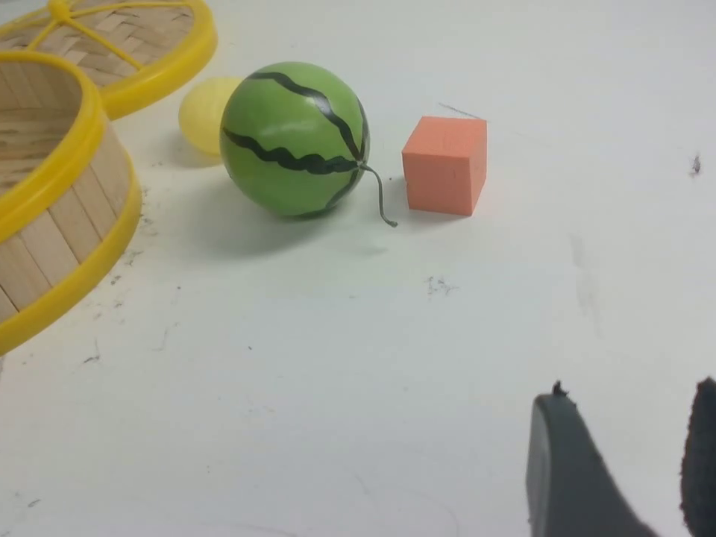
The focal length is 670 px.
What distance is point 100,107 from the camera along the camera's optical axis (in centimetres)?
36.4

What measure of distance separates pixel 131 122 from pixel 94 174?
0.503ft

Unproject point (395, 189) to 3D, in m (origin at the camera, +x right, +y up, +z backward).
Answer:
(0.021, 0.043, -0.374)

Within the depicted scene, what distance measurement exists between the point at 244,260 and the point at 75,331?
0.088m

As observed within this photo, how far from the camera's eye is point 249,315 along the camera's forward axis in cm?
31.8

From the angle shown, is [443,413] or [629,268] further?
[629,268]

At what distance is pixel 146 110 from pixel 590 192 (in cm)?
31.7

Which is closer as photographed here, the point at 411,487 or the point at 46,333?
the point at 411,487

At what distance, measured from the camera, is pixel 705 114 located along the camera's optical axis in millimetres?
377

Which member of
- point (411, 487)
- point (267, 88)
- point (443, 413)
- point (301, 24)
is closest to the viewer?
point (411, 487)

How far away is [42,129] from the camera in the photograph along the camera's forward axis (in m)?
0.420

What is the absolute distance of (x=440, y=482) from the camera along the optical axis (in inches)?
9.44

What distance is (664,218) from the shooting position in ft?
1.057

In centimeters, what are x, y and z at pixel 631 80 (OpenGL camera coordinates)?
(16.7, 11.4, -41.6)

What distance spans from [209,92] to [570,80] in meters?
0.224

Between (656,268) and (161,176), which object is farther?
(161,176)

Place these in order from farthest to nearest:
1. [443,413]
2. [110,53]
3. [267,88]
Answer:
[110,53], [267,88], [443,413]

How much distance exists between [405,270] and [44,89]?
262 millimetres

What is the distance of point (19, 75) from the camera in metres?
0.425

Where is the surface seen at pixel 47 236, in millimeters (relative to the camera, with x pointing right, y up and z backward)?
(-145, 15, -319)

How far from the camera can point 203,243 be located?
36.6 cm

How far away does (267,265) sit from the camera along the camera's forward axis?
0.342m

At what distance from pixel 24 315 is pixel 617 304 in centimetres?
27.2
